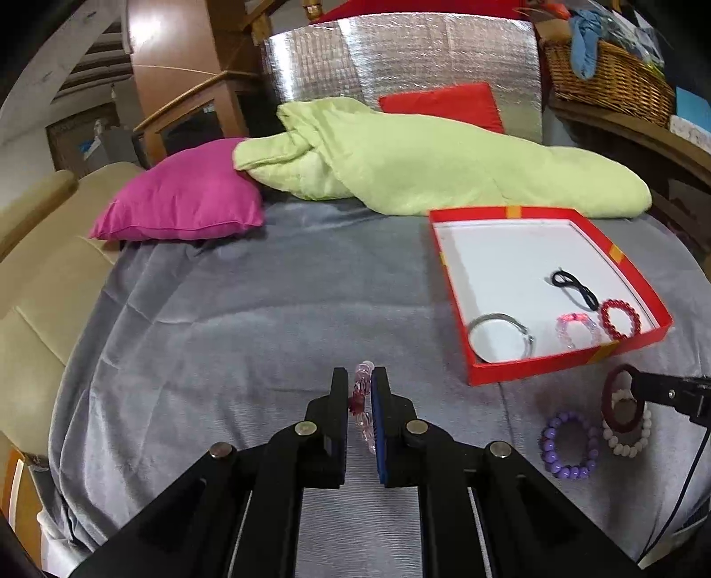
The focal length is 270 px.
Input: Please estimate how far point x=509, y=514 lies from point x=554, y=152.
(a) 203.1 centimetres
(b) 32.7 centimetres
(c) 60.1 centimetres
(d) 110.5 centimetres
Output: c
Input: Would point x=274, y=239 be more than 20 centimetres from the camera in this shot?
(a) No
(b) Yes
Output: b
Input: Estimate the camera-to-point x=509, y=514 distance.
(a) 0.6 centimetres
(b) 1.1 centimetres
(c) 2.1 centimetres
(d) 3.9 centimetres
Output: d
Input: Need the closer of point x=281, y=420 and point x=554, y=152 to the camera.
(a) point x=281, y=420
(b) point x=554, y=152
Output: a
